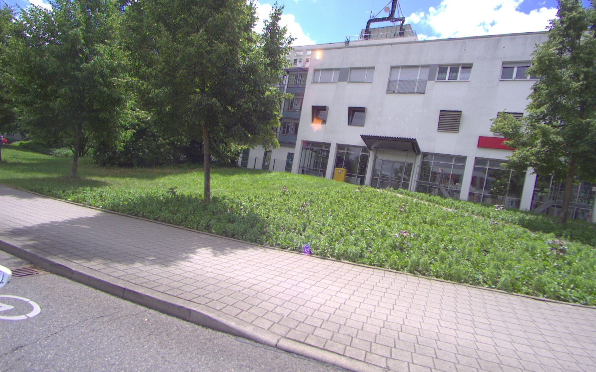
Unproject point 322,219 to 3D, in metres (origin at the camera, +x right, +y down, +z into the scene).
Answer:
(0.67, 0.70, 8.93)

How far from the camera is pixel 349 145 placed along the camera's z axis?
27582mm

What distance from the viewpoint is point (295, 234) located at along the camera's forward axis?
315 inches

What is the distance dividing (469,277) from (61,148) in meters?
49.2

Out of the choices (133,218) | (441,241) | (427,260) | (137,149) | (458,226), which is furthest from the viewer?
(137,149)

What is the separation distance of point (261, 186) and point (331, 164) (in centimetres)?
1294

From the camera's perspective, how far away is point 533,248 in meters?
7.73

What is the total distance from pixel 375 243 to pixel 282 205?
14.5 ft

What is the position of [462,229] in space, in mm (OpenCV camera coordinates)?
(5027, 1038, 9431)

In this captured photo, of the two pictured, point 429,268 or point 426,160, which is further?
point 426,160

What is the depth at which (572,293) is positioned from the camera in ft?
18.1

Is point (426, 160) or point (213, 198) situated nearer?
point (213, 198)

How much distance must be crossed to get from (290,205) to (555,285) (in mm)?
7059

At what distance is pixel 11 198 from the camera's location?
9273 millimetres

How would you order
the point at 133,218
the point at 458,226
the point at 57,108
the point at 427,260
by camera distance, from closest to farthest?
the point at 427,260 < the point at 133,218 < the point at 458,226 < the point at 57,108

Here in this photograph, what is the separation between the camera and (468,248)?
23.6ft

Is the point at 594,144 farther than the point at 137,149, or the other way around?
the point at 137,149

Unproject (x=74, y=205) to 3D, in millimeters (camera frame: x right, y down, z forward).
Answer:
(-6925, 339, 9430)

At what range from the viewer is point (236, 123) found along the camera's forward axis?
927cm

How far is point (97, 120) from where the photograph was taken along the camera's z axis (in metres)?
14.0

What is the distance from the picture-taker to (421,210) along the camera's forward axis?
12244 mm

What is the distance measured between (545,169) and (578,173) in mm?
2091

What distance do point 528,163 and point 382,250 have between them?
9.42m
